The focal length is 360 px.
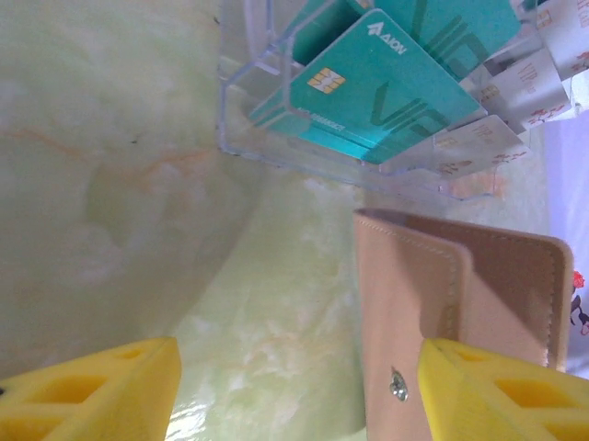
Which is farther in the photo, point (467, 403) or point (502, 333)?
point (502, 333)

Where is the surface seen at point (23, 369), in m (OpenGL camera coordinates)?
(-0.059, -0.033, -0.078)

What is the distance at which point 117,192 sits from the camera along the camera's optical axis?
9.5cm

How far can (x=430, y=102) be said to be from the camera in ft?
0.462

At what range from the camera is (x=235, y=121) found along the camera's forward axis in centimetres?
12.5

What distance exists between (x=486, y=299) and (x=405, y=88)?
0.077 metres

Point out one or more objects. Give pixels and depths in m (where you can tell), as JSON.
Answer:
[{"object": "clear tray", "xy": [241, 120]}, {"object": "teal credit cards", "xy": [386, 83], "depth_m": 0.123}, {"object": "card holder", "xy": [433, 303], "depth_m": 0.105}]

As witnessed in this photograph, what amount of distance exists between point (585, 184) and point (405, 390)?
2.154 feet

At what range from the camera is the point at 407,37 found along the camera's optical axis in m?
0.104

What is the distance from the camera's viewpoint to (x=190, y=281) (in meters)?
0.109

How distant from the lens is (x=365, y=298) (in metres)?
0.159

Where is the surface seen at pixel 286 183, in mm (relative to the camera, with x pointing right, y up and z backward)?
(-3, 14, -141)

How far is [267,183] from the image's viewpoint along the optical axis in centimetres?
13.4

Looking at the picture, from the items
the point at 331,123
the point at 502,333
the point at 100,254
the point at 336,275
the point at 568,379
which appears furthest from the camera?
the point at 336,275

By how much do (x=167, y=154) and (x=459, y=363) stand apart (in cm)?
9.2

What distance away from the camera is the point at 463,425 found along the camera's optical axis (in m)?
0.071

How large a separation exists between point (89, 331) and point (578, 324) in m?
0.736

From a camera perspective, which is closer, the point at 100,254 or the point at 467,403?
the point at 467,403
